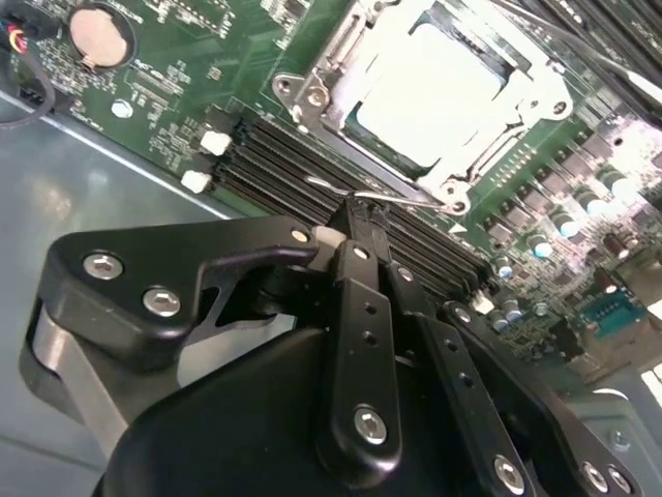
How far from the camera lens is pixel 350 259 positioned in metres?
0.114

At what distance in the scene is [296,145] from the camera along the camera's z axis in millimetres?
174

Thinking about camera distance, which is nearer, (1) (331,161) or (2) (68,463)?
(1) (331,161)

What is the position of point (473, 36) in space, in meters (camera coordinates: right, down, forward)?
(0.052, -0.075, 0.145)

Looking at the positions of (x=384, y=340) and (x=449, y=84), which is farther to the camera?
(x=449, y=84)

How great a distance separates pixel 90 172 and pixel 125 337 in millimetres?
125

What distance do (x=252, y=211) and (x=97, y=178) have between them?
0.066 m

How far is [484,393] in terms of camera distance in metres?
0.082

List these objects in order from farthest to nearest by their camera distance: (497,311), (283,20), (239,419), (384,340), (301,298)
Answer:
(497,311)
(283,20)
(301,298)
(384,340)
(239,419)

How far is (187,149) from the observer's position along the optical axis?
0.589ft

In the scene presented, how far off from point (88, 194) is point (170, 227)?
0.301 ft

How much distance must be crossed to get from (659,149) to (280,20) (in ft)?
0.533

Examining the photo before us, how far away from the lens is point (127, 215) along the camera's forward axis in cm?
16.1

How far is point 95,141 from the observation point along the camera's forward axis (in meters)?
0.174

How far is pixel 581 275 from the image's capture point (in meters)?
0.210

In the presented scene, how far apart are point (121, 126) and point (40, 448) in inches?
7.60

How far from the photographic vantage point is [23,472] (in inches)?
8.81

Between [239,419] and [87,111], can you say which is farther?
[87,111]

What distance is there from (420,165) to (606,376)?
150 millimetres

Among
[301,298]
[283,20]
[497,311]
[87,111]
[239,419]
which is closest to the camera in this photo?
[239,419]

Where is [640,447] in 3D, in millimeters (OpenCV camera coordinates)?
(133, 86, 174)

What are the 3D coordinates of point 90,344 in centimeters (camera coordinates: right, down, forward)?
(-4.0, 1.6, 6.8)

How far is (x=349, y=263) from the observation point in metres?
0.112
